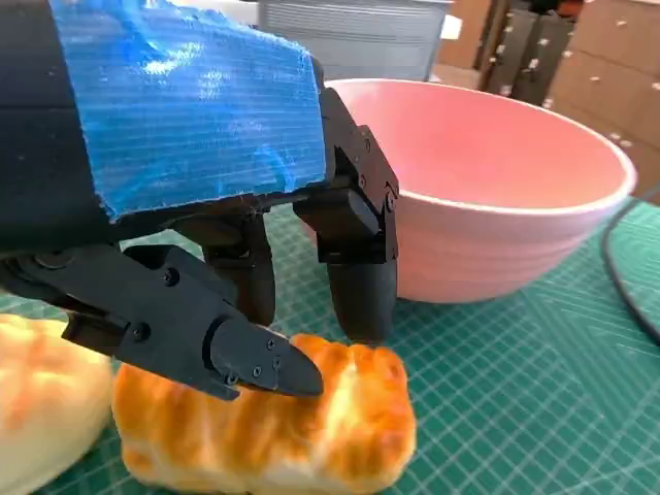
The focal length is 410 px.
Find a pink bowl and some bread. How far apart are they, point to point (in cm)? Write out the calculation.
Pink bowl: pixel (507, 183), depth ≈ 28.5 cm
Bread: pixel (344, 440), depth ≈ 13.2 cm
Gap in the image plane ≈ 16.4 cm
Depth gap = 28.5 − 13.2 = 15.3 cm
Distance = √(gap in the image plane² + depth gap²) = √(16.4² + 15.3²) = 22.4 cm
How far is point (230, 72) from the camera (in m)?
0.064
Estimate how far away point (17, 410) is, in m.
0.131
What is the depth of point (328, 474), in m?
0.129
